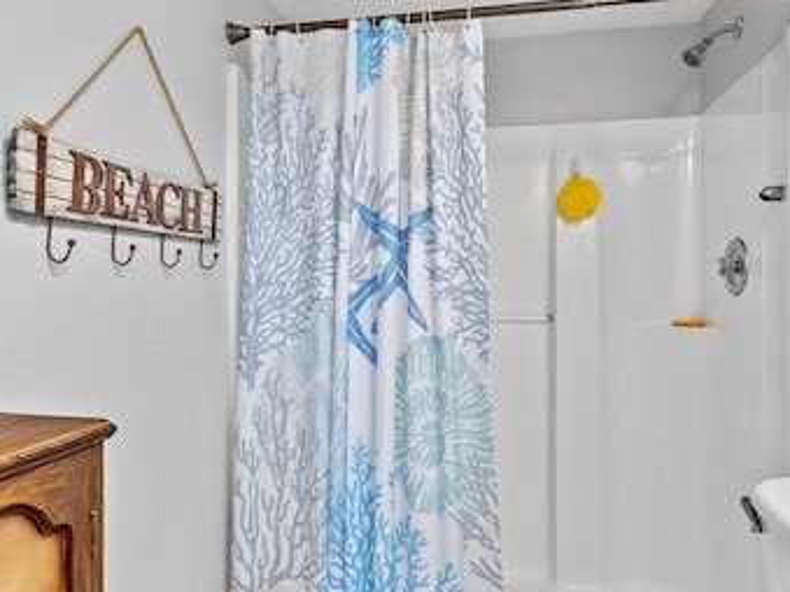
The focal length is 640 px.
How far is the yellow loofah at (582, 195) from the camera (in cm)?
226.8
